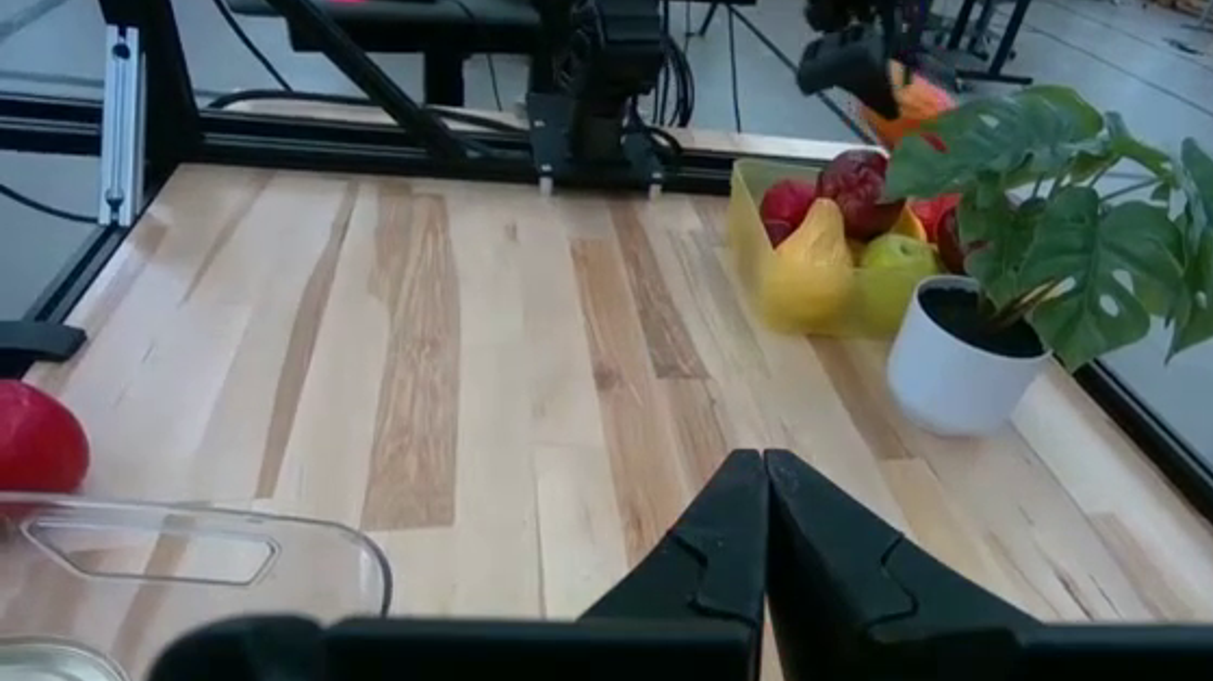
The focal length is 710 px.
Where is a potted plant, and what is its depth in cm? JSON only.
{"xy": [1092, 259], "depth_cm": 36.5}
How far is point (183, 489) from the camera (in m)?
0.357
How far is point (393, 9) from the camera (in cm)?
82.9
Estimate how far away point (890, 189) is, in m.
0.428
